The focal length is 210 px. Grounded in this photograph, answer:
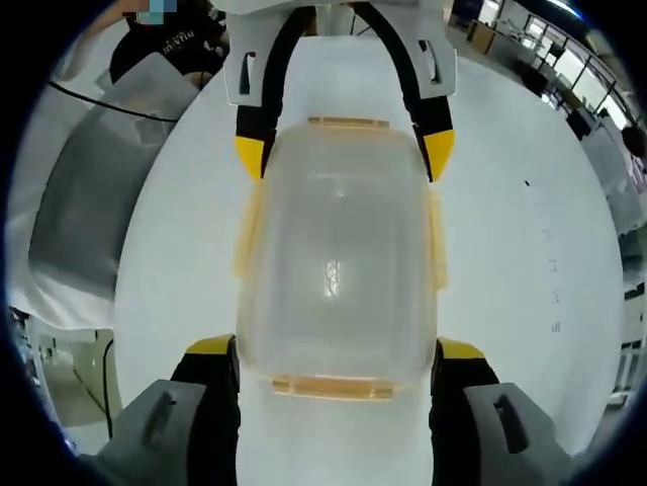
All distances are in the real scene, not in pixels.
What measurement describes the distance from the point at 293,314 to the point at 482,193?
0.798ft

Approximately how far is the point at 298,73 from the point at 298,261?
0.358 m

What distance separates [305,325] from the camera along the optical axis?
0.139 metres

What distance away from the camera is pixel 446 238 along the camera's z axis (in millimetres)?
190

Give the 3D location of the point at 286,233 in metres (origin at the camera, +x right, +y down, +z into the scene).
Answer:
(-0.034, -0.010, 0.160)

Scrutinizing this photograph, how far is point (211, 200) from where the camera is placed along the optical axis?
21.3 cm

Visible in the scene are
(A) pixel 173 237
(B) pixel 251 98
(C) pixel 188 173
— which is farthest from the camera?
(C) pixel 188 173

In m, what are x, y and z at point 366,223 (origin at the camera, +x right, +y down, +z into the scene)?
(0.026, -0.018, 0.160)

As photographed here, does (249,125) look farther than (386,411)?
No

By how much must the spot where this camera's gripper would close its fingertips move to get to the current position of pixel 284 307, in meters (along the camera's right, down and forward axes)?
(-0.044, -0.013, 0.017)

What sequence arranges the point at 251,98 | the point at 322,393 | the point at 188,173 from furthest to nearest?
the point at 188,173 → the point at 322,393 → the point at 251,98

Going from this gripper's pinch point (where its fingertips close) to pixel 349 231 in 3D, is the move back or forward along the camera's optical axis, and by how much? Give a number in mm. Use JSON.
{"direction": "forward", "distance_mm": 31}

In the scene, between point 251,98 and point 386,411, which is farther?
point 386,411

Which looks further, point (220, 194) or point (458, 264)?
point (220, 194)

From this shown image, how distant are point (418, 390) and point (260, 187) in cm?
22.1

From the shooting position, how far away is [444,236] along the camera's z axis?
0.190 m

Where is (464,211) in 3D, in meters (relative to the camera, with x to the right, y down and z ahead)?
(0.144, -0.039, 0.199)

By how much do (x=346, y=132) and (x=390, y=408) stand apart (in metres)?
0.249

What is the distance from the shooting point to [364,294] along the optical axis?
0.469 ft

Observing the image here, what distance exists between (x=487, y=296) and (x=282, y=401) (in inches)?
8.64

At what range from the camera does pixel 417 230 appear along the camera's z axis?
0.154 m

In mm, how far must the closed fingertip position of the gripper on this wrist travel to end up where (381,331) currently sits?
23

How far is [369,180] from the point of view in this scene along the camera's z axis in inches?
6.62

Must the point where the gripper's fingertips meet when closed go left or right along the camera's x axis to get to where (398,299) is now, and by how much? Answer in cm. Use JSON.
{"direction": "right", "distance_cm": 3.5}

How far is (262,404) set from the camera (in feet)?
0.488

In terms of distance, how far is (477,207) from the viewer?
0.200m

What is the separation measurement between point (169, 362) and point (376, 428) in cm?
22.2
